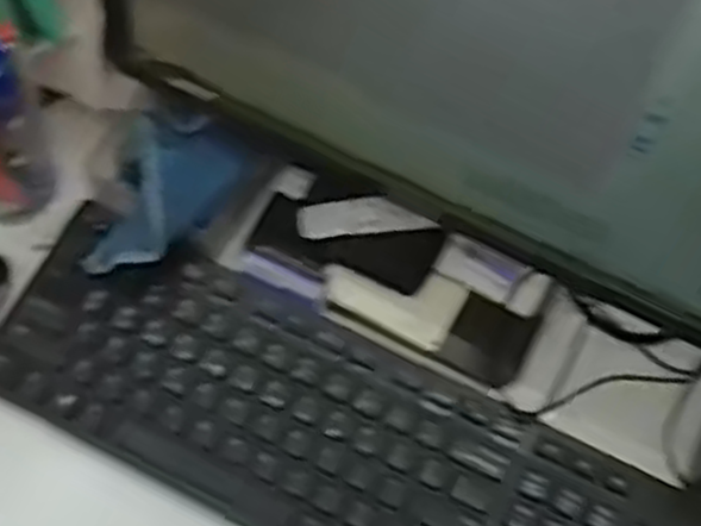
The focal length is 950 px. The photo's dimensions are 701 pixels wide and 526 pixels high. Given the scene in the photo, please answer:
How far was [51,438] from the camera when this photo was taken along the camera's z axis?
19.78 inches

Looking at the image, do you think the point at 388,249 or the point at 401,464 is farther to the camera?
the point at 388,249

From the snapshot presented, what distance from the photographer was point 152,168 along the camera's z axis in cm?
51.4

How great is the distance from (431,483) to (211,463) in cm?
11.8

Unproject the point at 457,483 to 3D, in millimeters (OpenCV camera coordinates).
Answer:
(57, 118, 502)

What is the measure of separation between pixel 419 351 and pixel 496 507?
3.88 inches

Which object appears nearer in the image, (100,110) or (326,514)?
(326,514)

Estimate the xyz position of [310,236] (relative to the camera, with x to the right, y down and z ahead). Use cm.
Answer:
(-2.4, -1.5, 55.9)

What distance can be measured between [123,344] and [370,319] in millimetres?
141

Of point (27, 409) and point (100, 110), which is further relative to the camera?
point (100, 110)

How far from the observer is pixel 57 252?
549 millimetres

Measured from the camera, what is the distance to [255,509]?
493mm

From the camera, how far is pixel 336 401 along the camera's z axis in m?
0.516

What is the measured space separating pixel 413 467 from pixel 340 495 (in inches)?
1.64

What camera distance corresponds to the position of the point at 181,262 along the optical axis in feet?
1.823

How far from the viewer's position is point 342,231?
0.562 meters

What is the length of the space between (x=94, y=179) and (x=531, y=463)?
11.76 inches

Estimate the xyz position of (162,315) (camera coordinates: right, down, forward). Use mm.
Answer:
(-106, 30, 530)

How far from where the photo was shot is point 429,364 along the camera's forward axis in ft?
1.780

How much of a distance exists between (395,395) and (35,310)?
209mm

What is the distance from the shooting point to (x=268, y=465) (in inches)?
19.79
